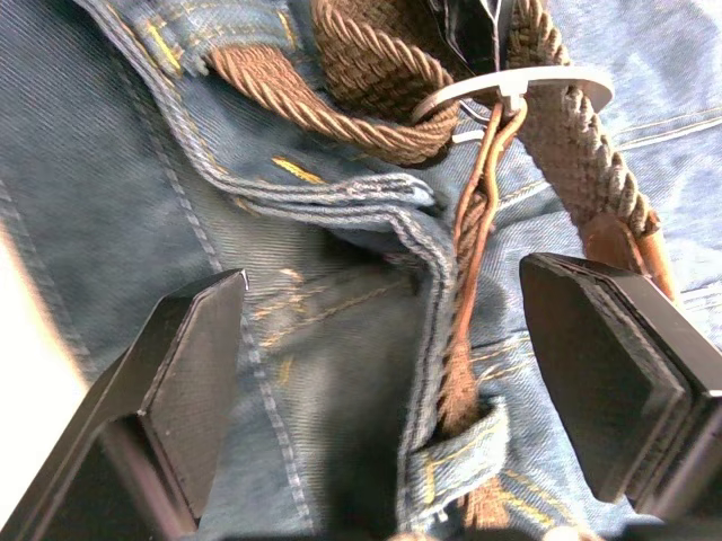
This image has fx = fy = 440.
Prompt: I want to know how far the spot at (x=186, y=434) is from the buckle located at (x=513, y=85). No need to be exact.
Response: 90 millimetres

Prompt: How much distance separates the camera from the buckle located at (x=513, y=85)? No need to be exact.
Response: 91 millimetres

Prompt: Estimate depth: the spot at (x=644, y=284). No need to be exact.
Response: 73 millimetres

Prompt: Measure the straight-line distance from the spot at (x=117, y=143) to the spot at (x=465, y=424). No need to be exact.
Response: 110 millimetres

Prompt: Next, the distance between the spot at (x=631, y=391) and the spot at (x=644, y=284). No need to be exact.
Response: 19 millimetres

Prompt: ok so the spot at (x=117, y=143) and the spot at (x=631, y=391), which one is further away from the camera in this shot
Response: the spot at (x=117, y=143)

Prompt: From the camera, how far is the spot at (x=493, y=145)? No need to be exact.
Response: 90 millimetres

